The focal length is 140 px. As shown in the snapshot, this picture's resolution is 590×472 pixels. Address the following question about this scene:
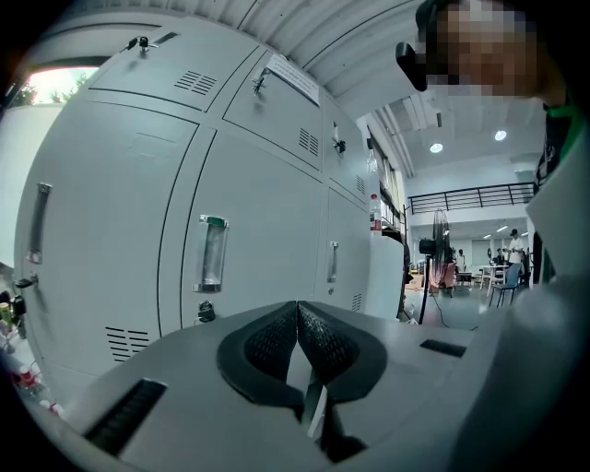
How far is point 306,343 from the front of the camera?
0.088 m

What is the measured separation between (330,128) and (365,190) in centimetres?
28.4

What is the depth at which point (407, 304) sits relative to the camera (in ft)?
7.017

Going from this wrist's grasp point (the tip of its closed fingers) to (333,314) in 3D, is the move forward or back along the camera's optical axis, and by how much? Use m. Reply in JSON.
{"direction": "back", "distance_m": 0.026}

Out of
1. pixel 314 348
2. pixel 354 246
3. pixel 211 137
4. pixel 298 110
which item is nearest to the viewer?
pixel 314 348

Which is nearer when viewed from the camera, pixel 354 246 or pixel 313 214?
pixel 313 214

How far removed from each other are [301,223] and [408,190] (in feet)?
23.200

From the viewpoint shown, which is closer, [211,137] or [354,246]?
[211,137]

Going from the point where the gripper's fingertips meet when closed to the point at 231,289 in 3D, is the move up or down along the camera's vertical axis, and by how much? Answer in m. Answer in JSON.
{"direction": "down", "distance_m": 0.031}

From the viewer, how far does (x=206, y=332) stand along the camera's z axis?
0.195 ft

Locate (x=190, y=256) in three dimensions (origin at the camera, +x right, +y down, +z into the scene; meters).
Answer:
(-0.141, 0.029, 0.162)

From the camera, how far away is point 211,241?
0.596 feet

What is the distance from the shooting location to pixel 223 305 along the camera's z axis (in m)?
0.185

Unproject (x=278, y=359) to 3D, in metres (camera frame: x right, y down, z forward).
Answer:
(-0.011, 0.085, 0.076)

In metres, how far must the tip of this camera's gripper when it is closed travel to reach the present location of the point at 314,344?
0.037

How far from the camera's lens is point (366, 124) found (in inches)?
84.71

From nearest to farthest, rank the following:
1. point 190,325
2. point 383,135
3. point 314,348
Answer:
1. point 314,348
2. point 190,325
3. point 383,135

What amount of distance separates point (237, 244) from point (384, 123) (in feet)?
17.016

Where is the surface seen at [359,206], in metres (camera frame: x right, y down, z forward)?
(0.243, -0.106, 0.488)

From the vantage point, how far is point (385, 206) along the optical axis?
3287mm

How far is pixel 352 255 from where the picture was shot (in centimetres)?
43.3

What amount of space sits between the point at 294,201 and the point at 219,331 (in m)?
0.257

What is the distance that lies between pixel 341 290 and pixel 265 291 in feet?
0.826

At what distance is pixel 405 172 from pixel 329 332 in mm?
7363

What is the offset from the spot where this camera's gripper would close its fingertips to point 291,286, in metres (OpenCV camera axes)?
(-0.014, 0.049, 0.160)

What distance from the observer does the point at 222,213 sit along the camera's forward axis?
194 millimetres
